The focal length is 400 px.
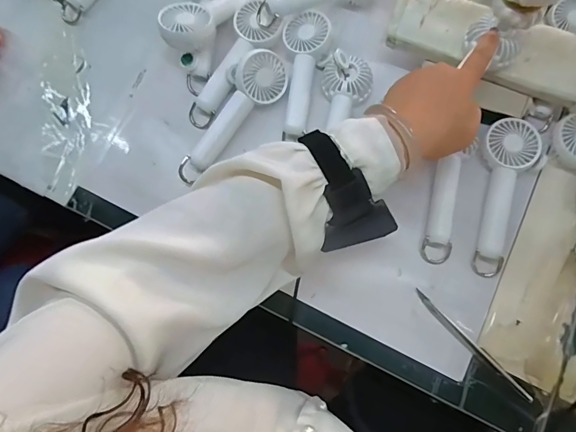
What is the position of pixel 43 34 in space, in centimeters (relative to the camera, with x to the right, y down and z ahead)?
(-29.9, -22.8, 51.7)

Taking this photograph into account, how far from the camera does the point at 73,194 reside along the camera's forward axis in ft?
1.552

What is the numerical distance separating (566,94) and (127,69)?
49.3cm

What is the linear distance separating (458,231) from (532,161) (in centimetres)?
10.5

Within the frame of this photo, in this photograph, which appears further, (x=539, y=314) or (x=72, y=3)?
(x=72, y=3)

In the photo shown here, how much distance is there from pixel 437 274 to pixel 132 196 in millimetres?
342

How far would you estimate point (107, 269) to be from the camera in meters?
0.274

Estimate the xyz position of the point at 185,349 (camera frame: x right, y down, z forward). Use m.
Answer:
(-0.072, 0.096, 0.309)

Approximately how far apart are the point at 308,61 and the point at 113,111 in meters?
0.237

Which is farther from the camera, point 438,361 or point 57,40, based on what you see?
point 57,40

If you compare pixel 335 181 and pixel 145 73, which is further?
pixel 145 73

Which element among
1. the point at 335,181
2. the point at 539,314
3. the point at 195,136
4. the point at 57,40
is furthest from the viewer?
the point at 57,40

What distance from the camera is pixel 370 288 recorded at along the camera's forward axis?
1.354 ft

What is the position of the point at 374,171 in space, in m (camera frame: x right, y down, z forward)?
(0.070, -0.036, 0.310)

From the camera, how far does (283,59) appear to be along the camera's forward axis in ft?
1.544

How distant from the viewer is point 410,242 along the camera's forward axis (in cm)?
41.0

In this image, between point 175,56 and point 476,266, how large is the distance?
1.349 feet

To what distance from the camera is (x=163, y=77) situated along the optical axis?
48.0 centimetres

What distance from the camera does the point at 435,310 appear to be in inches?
15.47

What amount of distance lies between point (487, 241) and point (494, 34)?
0.670ft

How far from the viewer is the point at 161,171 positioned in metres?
0.466

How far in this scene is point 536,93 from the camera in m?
0.384

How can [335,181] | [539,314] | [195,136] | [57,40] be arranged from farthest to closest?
[57,40] > [195,136] > [539,314] > [335,181]
